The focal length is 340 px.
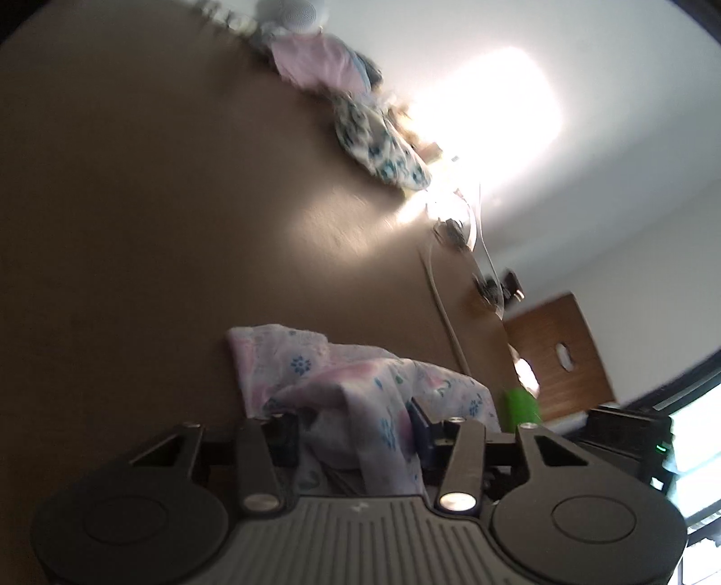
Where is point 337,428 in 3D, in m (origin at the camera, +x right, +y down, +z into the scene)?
(-0.010, 0.040, 0.133)

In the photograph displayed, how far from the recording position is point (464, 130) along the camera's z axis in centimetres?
64.6

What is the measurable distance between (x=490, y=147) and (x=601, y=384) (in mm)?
711

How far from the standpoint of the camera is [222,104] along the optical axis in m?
0.253

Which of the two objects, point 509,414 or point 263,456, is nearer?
point 263,456

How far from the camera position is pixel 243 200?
8.76 inches

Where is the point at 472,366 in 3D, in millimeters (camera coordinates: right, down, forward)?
(141, 45, 412)

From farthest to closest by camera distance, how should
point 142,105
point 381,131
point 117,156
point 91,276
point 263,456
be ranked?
point 381,131
point 142,105
point 117,156
point 91,276
point 263,456

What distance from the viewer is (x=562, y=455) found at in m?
0.075

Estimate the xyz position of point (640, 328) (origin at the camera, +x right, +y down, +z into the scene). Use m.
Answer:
(1.013, -0.009, 0.909)

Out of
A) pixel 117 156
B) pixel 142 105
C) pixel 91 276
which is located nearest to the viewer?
pixel 91 276

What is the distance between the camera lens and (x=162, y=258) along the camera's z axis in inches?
6.03

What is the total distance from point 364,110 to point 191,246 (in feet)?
1.233

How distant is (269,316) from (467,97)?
0.686 metres

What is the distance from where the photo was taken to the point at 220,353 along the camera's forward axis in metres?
0.159

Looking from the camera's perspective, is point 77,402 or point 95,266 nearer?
point 77,402

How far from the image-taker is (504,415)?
1.385ft

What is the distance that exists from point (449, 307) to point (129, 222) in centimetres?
38.2

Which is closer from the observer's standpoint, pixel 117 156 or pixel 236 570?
pixel 236 570

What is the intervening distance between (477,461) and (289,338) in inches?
4.70

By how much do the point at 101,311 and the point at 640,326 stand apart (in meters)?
1.380

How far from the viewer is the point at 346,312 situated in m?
0.261

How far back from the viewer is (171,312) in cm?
14.7
